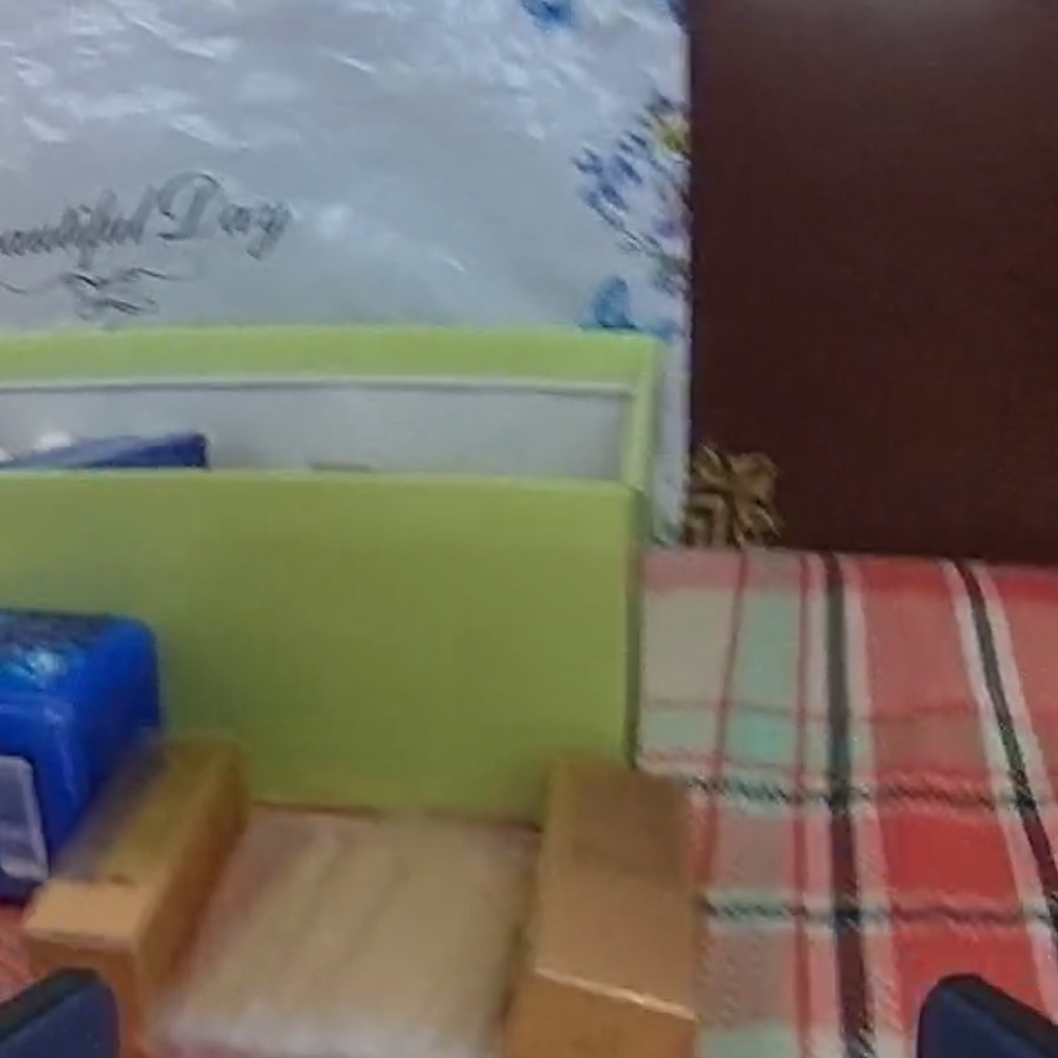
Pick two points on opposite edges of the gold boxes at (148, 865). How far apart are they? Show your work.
Real size ≈ 2.9 cm
Opposite edges: (91, 822), (204, 907)
Size in the image = √((204 - 91)² + (907 - 822)²) = 141 px
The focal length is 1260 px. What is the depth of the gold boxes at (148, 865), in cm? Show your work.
Distance = focal length × real size / size in the image = 1260 × 2.9 / 141 = 25.9 cm
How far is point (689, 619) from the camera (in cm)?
41.3
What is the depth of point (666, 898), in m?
0.244
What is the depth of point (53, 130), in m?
0.465
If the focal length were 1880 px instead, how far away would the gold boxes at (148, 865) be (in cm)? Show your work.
Distance = focal length × real size / size in the image = 1880 × 2.9 / 141 = 38.7 cm
